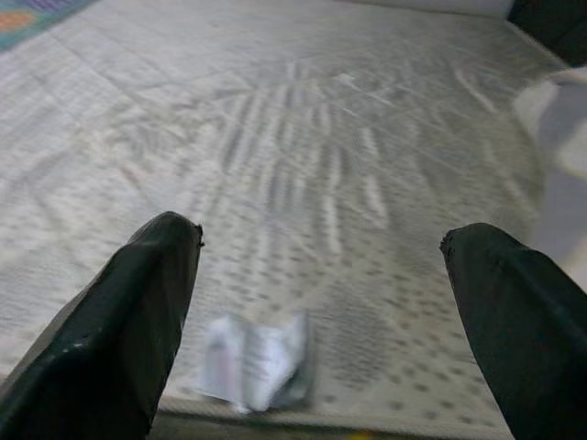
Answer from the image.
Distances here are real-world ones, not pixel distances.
[request] If I drew a straight line from the spot at pixel x=534, y=148 to the spot at pixel x=18, y=332, how long would it be?
[reply] 71.7 cm
[request] If I drew a straight line from the spot at pixel x=187, y=171 to the spot at pixel x=293, y=339, how long would it be?
[reply] 26.0 cm
[request] If I drew a straight line from the spot at pixel x=449, y=261 to the spot at pixel x=83, y=93, how long would it be?
[reply] 65.6 cm
[request] ok so the spot at pixel x=449, y=261 and the spot at pixel x=83, y=93, which one is further away from the camera in this shot
[reply] the spot at pixel x=83, y=93
[request] Depth of the spot at pixel x=293, y=339 from the viewer?
[reply] 31.4 cm
[request] What depth does the camera see the spot at pixel x=18, y=332 at?
[reply] 30.0 cm
[request] Less than 100 cm from the camera: is that where the spot at pixel x=534, y=148 is? (Y/N)
[reply] Y
